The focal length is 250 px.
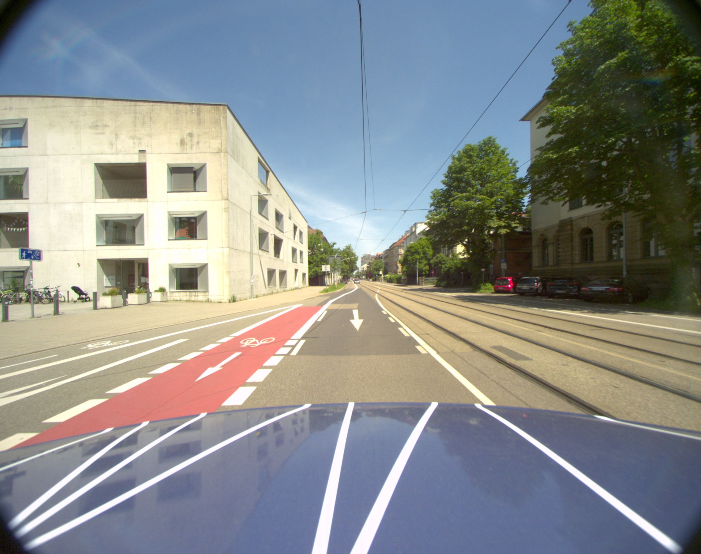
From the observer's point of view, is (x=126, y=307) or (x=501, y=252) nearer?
(x=126, y=307)

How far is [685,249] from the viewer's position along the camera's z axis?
404 inches

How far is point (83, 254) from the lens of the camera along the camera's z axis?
1689 cm

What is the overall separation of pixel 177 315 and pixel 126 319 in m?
1.87

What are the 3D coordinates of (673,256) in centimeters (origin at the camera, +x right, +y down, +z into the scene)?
(1375, -99, 1053)

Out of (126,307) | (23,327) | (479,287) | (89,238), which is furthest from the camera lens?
(479,287)

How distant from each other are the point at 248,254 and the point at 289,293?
811 centimetres

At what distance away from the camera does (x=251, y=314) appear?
13.0 m

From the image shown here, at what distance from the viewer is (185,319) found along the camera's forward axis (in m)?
11.2

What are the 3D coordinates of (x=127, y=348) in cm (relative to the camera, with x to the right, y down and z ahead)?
(-601, 183, 658)

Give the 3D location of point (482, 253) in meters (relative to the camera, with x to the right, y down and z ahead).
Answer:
(13.50, -2.76, 25.42)

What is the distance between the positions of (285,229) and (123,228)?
1540 cm

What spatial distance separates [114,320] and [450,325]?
1384 centimetres

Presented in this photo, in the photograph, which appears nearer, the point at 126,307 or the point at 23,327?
the point at 23,327

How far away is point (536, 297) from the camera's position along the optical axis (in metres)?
20.4

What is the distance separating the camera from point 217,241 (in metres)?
16.8

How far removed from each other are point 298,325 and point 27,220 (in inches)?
990

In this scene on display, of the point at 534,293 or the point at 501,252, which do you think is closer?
the point at 534,293

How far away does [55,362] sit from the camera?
5598mm

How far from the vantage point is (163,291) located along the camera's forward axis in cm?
1616

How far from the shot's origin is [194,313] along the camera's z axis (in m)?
13.0

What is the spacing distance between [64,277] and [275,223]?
642 inches

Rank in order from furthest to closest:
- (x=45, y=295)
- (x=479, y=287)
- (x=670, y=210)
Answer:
(x=479, y=287) → (x=45, y=295) → (x=670, y=210)
